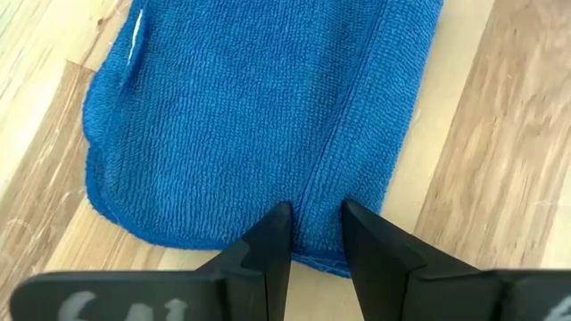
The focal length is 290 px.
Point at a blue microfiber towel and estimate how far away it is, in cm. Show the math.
Location: (252, 94)
Opposite edges: (91, 87), (401, 139)
Apparent size = sqrt((401 - 91)^2 + (139 - 87)^2) = 314 px
Physical size: about 12.3 cm
Depth = focal length * physical size / apparent size = 290 * 12.3 / 314 = 11.4 cm
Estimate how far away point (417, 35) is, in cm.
11.0
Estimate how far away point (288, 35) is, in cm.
11.6
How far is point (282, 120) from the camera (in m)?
0.111
